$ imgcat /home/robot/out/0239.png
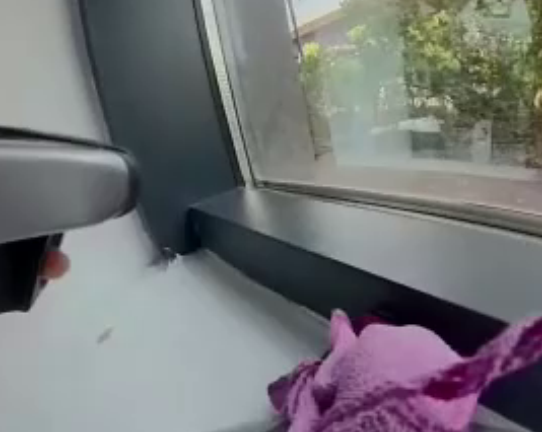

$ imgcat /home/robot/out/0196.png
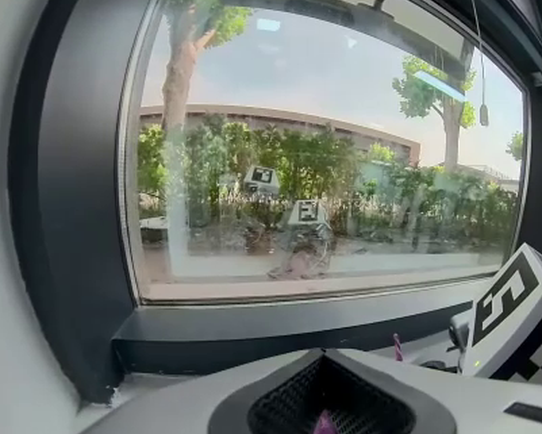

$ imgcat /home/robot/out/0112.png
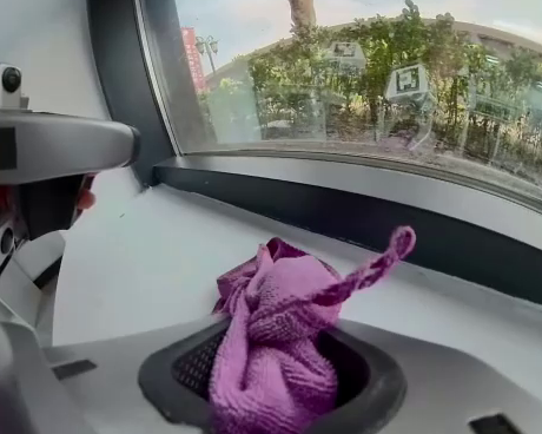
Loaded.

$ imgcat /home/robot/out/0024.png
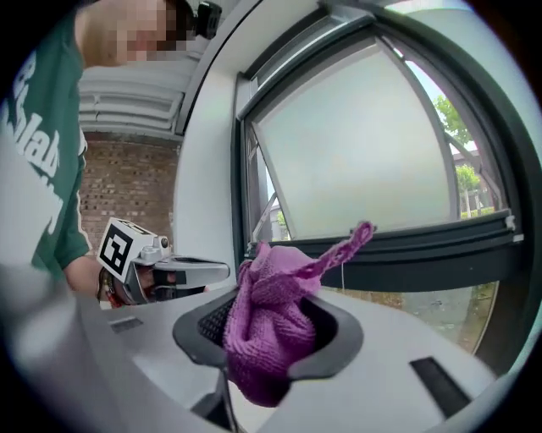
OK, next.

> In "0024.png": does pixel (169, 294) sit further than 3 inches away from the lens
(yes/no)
yes
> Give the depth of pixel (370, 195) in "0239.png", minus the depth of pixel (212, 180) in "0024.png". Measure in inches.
-11.6 inches
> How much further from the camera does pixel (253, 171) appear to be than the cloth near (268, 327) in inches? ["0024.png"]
21.5 inches
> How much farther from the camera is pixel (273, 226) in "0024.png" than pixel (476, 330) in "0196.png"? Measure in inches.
22.3 inches
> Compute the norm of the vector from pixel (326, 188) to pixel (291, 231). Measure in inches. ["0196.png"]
3.2 inches
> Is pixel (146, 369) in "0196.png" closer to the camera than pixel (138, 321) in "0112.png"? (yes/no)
no
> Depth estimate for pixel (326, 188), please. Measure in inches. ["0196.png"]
11.3 inches
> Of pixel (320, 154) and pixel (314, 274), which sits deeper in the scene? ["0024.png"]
pixel (320, 154)
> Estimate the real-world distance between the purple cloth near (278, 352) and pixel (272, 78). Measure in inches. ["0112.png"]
11.6 inches
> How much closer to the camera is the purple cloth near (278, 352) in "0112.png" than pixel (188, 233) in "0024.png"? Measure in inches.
15.3 inches
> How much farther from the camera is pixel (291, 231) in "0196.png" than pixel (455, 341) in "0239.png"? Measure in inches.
7.5 inches
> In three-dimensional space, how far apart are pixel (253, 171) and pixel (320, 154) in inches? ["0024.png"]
12.9 inches
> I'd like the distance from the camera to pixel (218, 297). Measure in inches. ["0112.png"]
5.5 inches
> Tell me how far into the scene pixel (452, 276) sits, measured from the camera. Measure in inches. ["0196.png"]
12.8 inches
